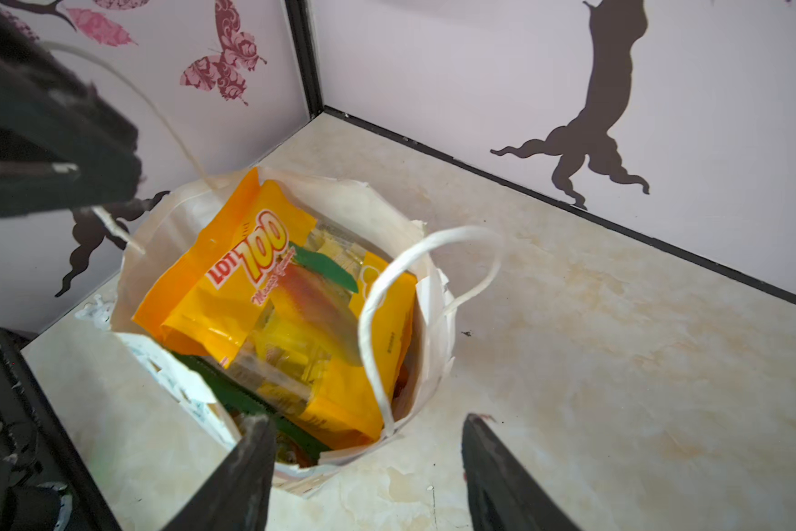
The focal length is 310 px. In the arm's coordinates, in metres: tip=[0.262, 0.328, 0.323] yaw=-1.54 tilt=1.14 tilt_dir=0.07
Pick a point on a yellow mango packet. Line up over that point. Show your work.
Yellow mango packet: pixel (258, 301)
Where the gripper would land: (387, 491)
Error right in the image ~ -0.068 m
Error up in the image ~ 0.078 m
Image right, in the arm's axes = (cos(yaw), sin(yaw)) = (cos(-1.54), sin(-1.54)) = (0.031, -1.000)
Image up, in the arm's axes = (-sin(yaw), cos(yaw)) = (1.000, 0.031)
Move = error right * image right + error up * image up = -0.068 * (0.031, -1.000) + 0.078 * (1.000, 0.031) = (0.076, 0.070) m
New position = tip + move = (0.262, 0.328) + (0.076, 0.070) = (0.338, 0.398) m
Distance to move = sqrt(0.076**2 + 0.070**2) = 0.103 m
Already lined up (within 0.02 m)? 0.103 >= 0.02, so no
